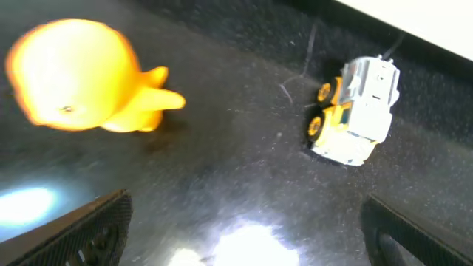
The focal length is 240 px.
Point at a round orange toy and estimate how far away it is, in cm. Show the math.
Position in the image: (84, 89)
Edge pixels: (94, 126), (97, 22)
Size in the image = sqrt((97 - 94)^2 + (126 - 22)^2) = 104 px
Physical size: about 6.4 cm
Depth = focal length * physical size / size in the image = 240 * 6.4 / 104 = 14.8 cm
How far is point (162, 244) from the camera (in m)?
0.245
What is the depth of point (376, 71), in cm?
23.2
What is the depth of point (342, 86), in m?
0.252
